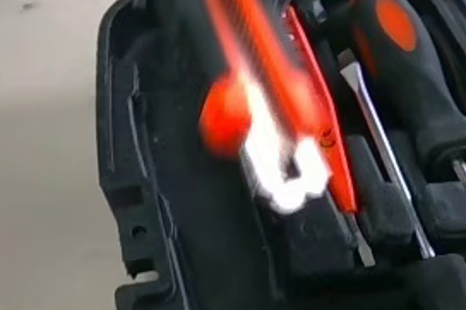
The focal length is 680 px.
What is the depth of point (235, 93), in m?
0.185
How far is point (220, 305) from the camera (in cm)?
20.2
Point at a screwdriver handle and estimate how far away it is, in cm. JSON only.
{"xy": [393, 40], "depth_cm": 25.1}
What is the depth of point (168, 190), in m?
0.228
